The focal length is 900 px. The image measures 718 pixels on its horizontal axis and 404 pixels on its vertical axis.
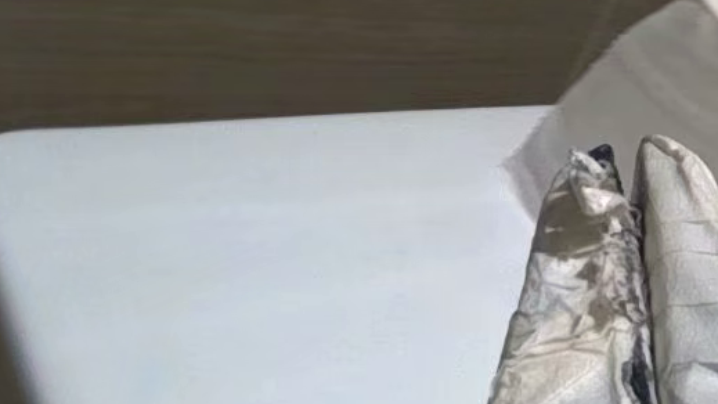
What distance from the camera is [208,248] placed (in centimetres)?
28.9

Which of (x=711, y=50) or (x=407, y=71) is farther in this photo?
(x=407, y=71)

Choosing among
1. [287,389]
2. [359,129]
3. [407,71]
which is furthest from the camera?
[407,71]

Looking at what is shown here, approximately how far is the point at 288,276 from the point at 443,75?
26.6 cm

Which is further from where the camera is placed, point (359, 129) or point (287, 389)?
point (359, 129)

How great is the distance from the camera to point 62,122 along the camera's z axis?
43.6 centimetres

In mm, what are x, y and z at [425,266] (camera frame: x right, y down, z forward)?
(23, 23, 309)

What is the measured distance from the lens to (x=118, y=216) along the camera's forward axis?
0.952 ft

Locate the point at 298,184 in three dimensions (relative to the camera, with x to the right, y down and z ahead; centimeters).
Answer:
(-2.0, -0.6, 32.6)

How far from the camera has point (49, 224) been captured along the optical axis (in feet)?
0.920

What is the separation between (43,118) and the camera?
0.431m

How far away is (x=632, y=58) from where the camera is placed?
322mm

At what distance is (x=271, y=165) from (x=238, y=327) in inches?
3.20

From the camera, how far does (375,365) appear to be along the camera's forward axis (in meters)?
0.268

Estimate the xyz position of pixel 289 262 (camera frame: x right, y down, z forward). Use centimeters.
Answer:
(-2.1, 2.0, 29.4)

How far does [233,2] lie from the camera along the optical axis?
17.20 inches

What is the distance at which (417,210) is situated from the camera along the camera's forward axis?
1.095ft

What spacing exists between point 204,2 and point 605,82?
0.194 m

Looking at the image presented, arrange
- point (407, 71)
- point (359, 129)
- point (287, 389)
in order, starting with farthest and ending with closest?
point (407, 71), point (359, 129), point (287, 389)

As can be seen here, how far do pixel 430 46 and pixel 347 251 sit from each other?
233mm

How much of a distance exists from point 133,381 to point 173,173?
0.089m
